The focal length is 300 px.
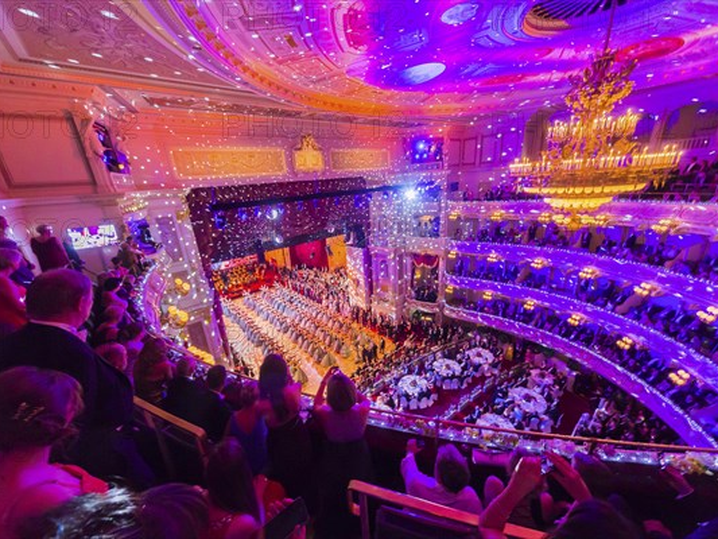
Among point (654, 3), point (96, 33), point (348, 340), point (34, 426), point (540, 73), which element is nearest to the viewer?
point (34, 426)

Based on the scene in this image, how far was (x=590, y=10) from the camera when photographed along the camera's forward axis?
517 cm

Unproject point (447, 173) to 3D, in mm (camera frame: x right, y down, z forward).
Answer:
(4536, -4940, 15635)

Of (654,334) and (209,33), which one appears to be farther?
(654,334)

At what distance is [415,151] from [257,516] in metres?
15.9

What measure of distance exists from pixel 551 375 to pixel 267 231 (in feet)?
42.4

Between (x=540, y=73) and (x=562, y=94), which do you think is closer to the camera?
(x=540, y=73)

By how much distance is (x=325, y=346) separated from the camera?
48.2 ft

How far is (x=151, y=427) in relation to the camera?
248 cm

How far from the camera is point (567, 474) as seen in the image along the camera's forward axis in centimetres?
196

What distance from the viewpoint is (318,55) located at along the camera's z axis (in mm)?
5726

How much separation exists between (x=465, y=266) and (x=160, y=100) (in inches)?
623

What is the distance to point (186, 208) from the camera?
9324 mm

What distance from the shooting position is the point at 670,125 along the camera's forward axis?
36.7 feet

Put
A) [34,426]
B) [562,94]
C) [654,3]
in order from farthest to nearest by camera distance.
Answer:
[562,94] → [654,3] → [34,426]

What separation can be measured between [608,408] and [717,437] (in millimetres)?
2882

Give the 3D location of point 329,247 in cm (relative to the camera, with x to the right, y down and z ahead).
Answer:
(-266, -196, 2676)

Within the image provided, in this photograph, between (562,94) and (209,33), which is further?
(562,94)

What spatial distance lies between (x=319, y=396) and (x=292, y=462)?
582 mm

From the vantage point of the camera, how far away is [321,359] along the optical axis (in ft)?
45.1

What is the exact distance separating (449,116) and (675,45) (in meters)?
6.62

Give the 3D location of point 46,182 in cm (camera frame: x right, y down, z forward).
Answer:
(-580, -161, 552)

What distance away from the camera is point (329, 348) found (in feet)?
48.0
